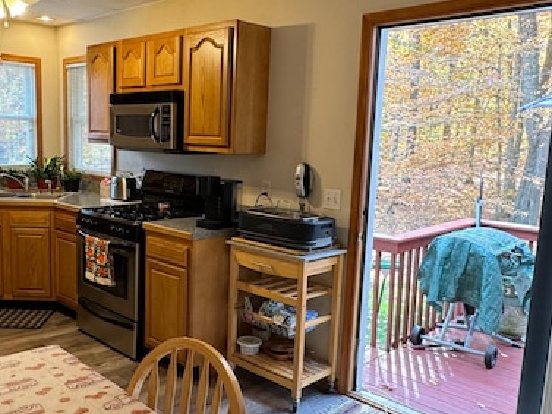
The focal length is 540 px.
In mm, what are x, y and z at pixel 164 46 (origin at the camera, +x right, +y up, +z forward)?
(-753, 1081, 3611)

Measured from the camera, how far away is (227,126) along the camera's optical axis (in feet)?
10.9

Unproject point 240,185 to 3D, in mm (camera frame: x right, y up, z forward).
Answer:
(-245, 148, 3675)

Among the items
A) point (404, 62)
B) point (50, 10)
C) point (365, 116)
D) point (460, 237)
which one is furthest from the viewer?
point (404, 62)

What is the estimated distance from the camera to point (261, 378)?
338 centimetres

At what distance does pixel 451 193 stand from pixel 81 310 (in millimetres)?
3576

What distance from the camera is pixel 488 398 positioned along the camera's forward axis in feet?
11.1

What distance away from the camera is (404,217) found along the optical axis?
5.61m

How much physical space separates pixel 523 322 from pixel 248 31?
3.02 meters

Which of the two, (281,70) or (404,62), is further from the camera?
(404,62)

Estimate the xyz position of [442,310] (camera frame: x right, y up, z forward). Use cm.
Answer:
(127, -80, 431)

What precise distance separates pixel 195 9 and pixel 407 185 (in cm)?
278

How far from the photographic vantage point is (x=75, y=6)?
4.36 meters

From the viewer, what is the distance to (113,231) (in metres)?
3.53

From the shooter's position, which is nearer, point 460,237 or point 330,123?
point 330,123

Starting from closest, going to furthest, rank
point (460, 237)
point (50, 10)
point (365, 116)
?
1. point (365, 116)
2. point (460, 237)
3. point (50, 10)

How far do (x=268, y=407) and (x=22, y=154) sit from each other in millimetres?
3596

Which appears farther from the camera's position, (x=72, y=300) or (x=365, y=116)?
(x=72, y=300)

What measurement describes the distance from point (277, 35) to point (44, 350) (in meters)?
2.42

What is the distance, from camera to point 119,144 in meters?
3.98

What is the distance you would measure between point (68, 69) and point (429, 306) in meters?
3.96

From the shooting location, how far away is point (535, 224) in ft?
16.0

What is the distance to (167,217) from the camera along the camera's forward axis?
364 cm
